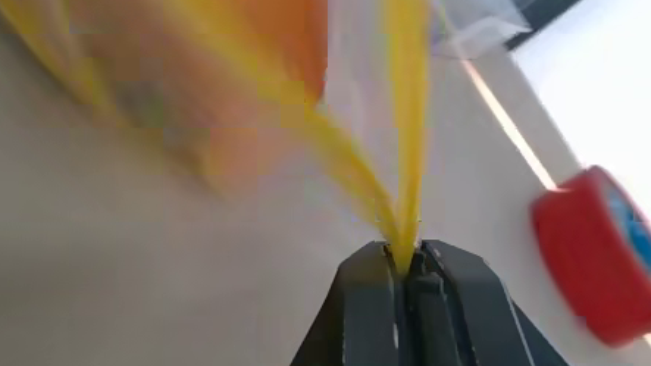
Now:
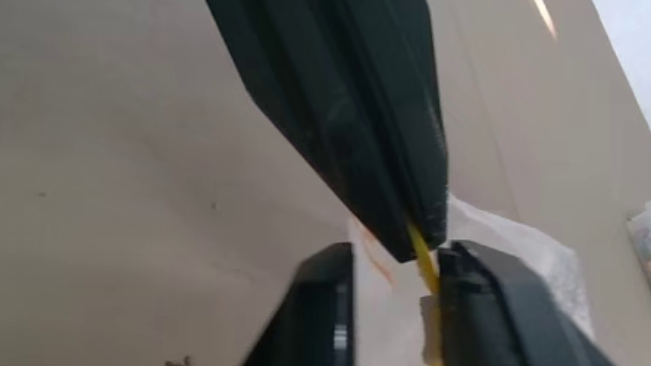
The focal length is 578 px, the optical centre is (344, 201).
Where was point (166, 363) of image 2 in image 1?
out of view
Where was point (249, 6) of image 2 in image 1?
moved
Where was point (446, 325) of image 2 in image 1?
on the gripper
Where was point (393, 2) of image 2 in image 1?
moved
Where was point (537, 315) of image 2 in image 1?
on the gripper
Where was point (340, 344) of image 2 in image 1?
on the gripper
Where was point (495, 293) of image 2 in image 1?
on the gripper
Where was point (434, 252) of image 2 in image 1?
on the gripper
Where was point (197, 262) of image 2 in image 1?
out of view
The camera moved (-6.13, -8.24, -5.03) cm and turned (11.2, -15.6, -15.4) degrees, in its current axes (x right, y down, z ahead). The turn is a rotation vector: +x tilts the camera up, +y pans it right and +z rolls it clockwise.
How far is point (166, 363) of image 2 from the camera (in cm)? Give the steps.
In image 1: out of view, so can't triangulate
Depth by eye ≈ 15.4 cm
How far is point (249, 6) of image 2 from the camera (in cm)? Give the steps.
In image 1: it moved, so can't triangulate
Depth by eye ≈ 9.5 cm
